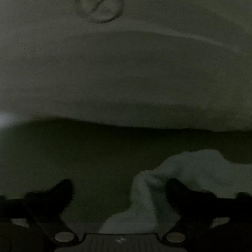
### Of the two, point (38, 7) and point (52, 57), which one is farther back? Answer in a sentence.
Point (52, 57) is the more distant one.

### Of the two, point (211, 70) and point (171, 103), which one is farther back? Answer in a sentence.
Point (171, 103) is the more distant one.

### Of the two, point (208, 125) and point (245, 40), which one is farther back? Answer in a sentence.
Point (208, 125) is the more distant one.

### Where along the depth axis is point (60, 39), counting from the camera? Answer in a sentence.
It's 174 mm away.

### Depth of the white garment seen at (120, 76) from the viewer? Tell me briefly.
Estimated at 197 mm.

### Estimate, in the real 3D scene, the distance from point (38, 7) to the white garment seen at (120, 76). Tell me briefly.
Straight line: 118 mm.

